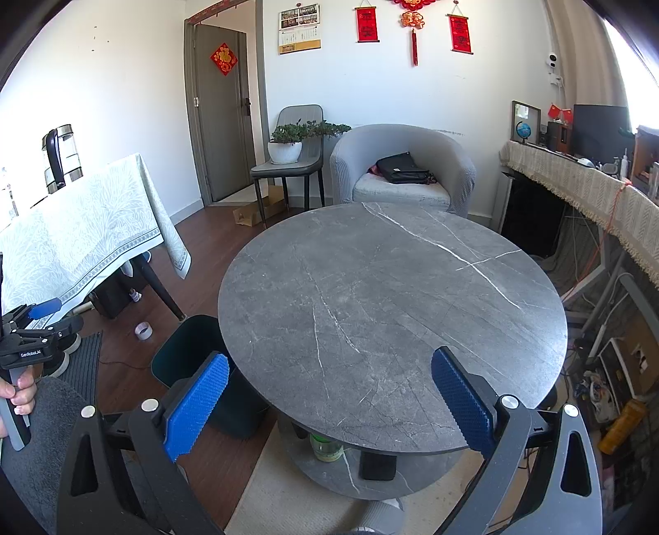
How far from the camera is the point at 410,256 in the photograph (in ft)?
1.14

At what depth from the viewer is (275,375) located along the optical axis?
20.0 centimetres

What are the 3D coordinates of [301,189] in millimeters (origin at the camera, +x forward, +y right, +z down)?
(1889, -216, -695)

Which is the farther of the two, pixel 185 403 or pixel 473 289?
pixel 473 289

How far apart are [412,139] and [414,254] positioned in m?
1.37

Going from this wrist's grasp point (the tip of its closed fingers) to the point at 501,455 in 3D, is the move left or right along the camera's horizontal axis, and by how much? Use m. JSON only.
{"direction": "right", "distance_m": 0.045}

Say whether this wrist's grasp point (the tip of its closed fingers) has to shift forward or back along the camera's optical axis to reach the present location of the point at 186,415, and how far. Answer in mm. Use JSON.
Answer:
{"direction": "back", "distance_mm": 60}

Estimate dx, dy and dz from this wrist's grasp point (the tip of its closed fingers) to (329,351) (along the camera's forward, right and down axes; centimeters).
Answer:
(9.1, -0.1, 2.9)

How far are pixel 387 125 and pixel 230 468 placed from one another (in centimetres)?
185.8

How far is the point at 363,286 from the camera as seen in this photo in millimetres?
294

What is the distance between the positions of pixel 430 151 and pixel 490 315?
1350mm

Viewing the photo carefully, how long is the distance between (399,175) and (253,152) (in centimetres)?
219.2

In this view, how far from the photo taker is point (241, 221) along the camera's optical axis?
70.94 inches

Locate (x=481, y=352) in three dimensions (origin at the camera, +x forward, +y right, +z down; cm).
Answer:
(20.2, 14.5, 7.1)

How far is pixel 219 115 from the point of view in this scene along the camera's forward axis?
2039 millimetres

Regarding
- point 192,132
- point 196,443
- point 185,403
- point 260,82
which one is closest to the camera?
point 185,403

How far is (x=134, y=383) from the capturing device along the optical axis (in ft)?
2.28

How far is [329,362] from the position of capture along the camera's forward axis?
211 mm

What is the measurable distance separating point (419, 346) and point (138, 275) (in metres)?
1.44

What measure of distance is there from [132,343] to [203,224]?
1.29 metres

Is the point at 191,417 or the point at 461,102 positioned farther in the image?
the point at 461,102

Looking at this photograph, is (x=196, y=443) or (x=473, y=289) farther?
(x=196, y=443)

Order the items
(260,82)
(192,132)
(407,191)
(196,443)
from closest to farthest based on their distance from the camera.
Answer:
(196,443), (407,191), (260,82), (192,132)

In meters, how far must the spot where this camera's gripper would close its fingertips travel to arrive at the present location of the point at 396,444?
0.10

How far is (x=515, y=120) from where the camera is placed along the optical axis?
1080 millimetres

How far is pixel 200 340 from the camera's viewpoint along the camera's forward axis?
630 millimetres

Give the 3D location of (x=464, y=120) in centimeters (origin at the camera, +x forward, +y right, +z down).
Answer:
(125.0, 89.0, -103.3)
